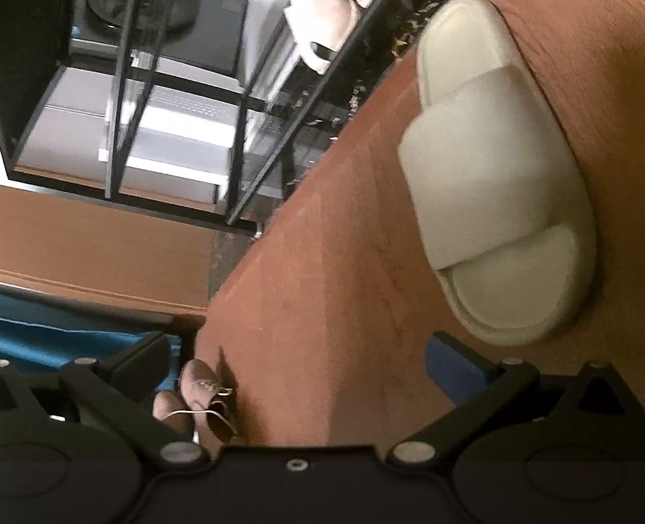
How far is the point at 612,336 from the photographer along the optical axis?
0.145 metres

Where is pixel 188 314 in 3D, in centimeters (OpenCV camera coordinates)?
(-32.6, 13.1, 92.9)

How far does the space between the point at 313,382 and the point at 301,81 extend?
0.461 meters

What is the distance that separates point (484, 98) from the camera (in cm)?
16.8

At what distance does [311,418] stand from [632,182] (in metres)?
0.351

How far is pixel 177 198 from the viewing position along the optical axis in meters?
0.994

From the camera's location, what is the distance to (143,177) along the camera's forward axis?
3.093ft

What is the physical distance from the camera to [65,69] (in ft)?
1.920

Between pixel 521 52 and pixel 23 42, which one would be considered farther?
pixel 23 42

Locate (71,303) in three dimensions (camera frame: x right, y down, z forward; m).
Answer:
(-0.622, 0.111, 0.846)

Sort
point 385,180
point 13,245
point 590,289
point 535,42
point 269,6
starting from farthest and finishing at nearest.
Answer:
point 269,6, point 13,245, point 385,180, point 535,42, point 590,289

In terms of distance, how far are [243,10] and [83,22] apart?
2.285 feet

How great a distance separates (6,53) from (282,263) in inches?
18.58

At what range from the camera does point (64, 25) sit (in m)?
0.498

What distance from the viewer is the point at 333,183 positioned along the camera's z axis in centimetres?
43.3

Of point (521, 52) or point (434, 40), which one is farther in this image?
point (434, 40)

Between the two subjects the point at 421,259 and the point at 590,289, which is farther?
the point at 421,259

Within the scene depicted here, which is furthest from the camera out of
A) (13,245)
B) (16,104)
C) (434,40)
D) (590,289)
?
(13,245)

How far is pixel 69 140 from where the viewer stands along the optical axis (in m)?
0.937

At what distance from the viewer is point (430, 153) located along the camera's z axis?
19.6cm

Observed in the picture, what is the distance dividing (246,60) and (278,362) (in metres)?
1.046

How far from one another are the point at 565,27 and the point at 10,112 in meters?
0.638

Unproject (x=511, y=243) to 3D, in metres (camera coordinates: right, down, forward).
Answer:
(0.094, -0.008, 0.184)
